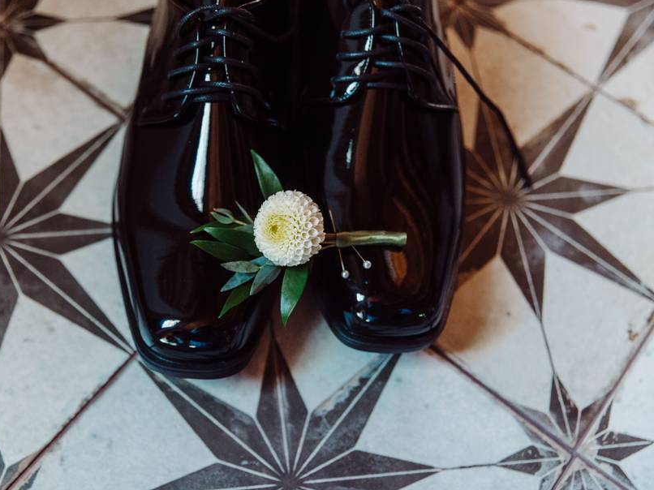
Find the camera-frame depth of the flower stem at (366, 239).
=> 66.9 centimetres
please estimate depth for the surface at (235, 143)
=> 68.7 centimetres
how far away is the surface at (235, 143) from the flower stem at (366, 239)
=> 11.1 centimetres
